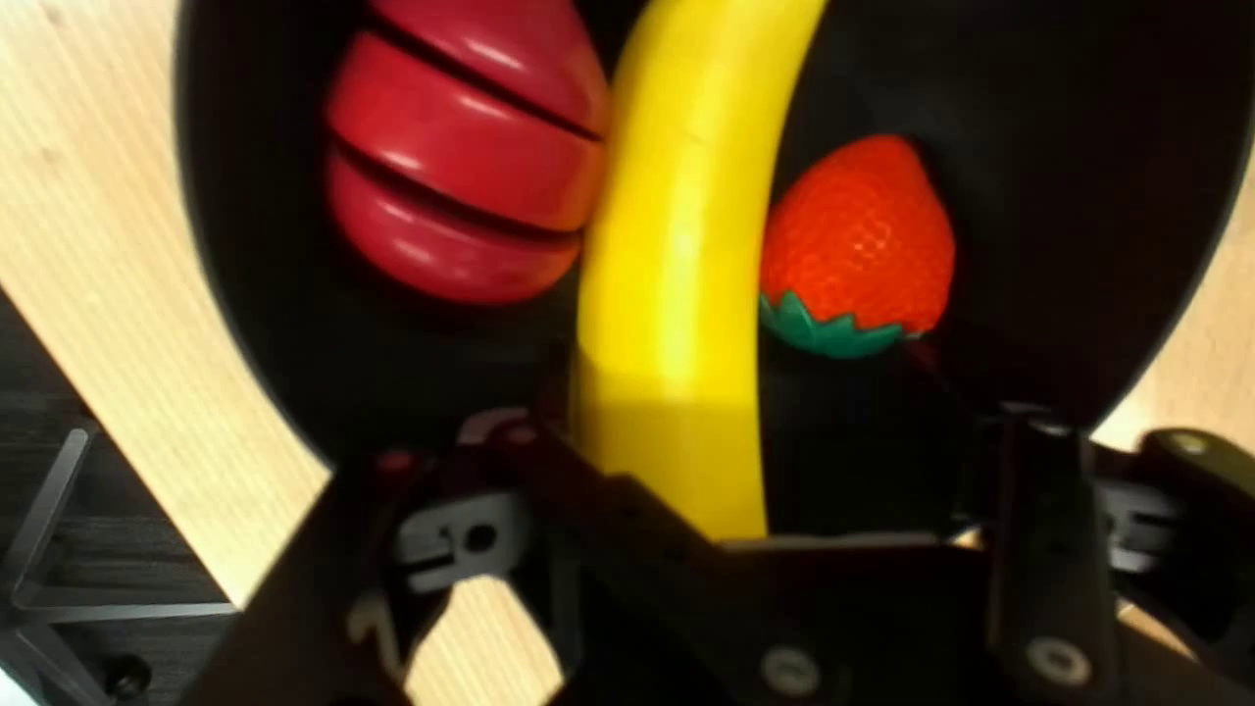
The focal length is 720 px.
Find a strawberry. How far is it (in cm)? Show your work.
Pixel: (862, 241)
Edges: (812, 167), (887, 347)
Size in the image = sqrt((887 - 812)^2 + (347 - 167)^2) = 195 px
Physical size: about 4.5 cm
Distance from the camera = focal length * physical size / size in the image = 720 * 4.5 / 195 = 16.6 cm
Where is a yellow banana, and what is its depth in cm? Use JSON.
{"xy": [677, 236], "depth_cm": 13.5}
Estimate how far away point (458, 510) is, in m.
0.103
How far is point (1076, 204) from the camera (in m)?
0.148
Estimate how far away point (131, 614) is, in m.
1.353
